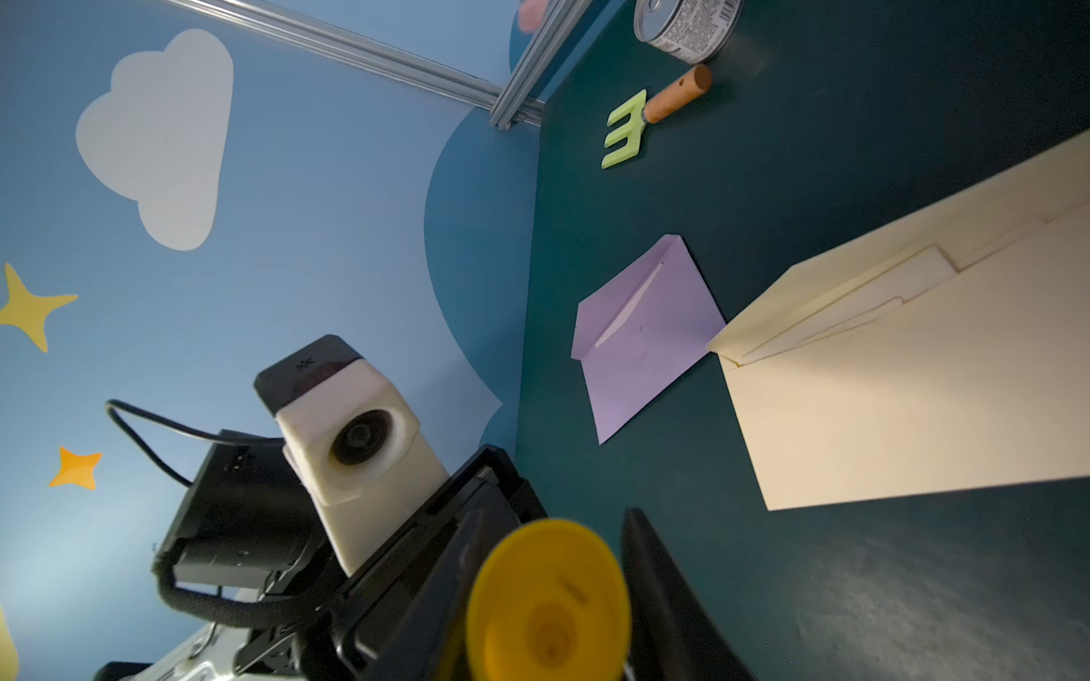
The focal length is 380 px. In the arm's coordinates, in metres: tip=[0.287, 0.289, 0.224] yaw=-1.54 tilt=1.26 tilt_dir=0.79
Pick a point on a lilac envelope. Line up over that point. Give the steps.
Lilac envelope: at (649, 320)
Going straight down, the gripper lands at: (971, 498)
Gap right in the image: about -0.209 m
Gap up in the image: about 0.139 m
Image right, in the arm's axes = (cos(yaw), sin(yaw)) = (cos(-1.54), sin(-1.54)) = (0.031, -1.000)
Image up, in the arm's axes = (-sin(yaw), cos(yaw)) = (1.000, 0.031)
Move = gap right * image right + gap up * image up = -0.209 * (0.031, -1.000) + 0.139 * (1.000, 0.031) = (0.133, 0.213) m
Goal = tip + move = (0.287, 0.289) + (0.133, 0.213) = (0.420, 0.502) m
Length of the move = sqrt(0.133^2 + 0.213^2) = 0.251 m
Lined up to begin with (within 0.02 m)? 0.251 >= 0.02, so no
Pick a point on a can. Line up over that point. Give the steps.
Can: at (687, 26)
Going straight down, the gripper lands at: (971, 498)
Gap right in the image: about -0.079 m
Gap up in the image: about 0.345 m
Image right, in the arm's axes = (cos(yaw), sin(yaw)) = (cos(-1.54), sin(-1.54)) = (0.031, -1.000)
Image up, in the arm's axes = (-sin(yaw), cos(yaw)) = (1.000, 0.031)
Move = gap right * image right + gap up * image up = -0.079 * (0.031, -1.000) + 0.345 * (1.000, 0.031) = (0.343, 0.090) m
Goal = tip + move = (0.287, 0.289) + (0.343, 0.090) = (0.630, 0.379) m
Length of the move = sqrt(0.343^2 + 0.090^2) = 0.355 m
Lined up to begin with (within 0.02 m)? 0.355 >= 0.02, so no
